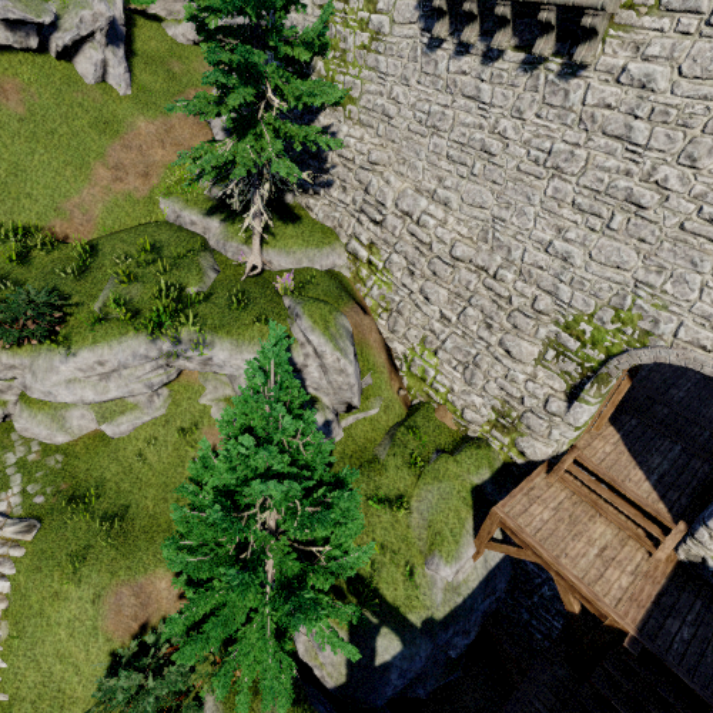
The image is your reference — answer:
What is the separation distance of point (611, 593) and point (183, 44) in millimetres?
25543

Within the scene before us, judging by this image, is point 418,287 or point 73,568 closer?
point 73,568

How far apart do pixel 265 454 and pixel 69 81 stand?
18021 mm

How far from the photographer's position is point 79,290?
40.3 ft

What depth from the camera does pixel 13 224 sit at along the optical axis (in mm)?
13376

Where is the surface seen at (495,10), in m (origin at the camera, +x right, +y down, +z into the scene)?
(2.86, -7.18, 9.17)

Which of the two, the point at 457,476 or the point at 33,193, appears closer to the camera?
the point at 457,476

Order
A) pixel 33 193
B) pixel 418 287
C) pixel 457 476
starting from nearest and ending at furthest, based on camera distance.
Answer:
1. pixel 457 476
2. pixel 418 287
3. pixel 33 193

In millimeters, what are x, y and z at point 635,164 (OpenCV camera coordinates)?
(5304, -3695, 8823)

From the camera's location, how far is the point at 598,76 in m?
8.70

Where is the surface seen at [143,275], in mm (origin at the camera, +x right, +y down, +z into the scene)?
(-6251, -2373, 12850)

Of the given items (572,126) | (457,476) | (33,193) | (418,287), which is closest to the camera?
(572,126)

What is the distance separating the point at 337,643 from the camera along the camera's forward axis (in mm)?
8900

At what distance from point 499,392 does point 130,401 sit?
9.84 metres

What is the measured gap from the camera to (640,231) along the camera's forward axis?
9.18 meters

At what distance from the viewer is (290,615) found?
24.3ft

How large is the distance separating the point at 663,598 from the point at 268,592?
26.3 ft

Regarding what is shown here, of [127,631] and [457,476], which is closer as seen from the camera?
[127,631]

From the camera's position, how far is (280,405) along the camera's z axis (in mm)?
5816

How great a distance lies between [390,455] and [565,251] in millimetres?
6795

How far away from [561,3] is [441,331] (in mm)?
7777

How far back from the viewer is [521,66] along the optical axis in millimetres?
9624

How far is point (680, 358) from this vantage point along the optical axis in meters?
9.41
